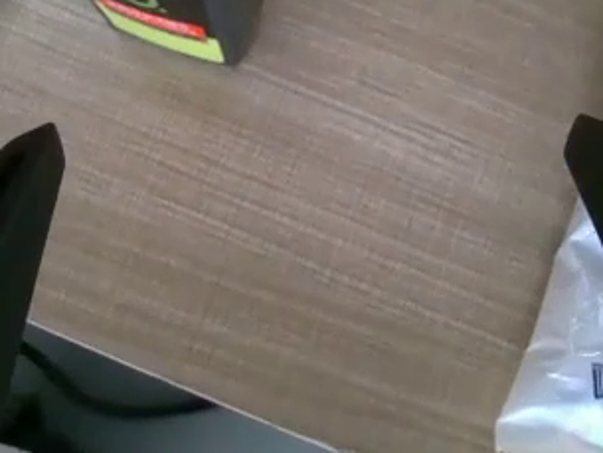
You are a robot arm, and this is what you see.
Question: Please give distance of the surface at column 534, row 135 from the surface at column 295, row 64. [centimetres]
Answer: 10.8

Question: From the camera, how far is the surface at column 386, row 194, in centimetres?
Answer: 28.1

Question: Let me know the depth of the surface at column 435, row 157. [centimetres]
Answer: 28.2

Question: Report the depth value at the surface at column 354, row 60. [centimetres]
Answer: 28.2

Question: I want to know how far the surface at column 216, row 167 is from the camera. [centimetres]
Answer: 27.8

